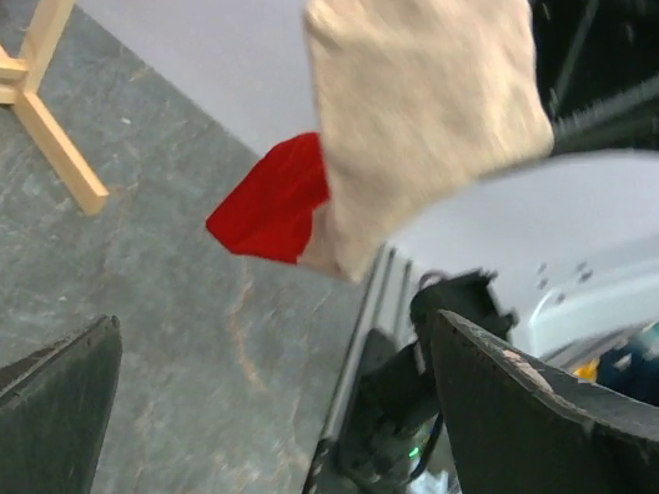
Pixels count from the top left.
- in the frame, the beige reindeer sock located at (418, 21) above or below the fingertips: above
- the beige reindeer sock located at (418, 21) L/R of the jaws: right
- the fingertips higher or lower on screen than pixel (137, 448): higher
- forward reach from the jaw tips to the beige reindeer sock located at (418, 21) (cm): 9
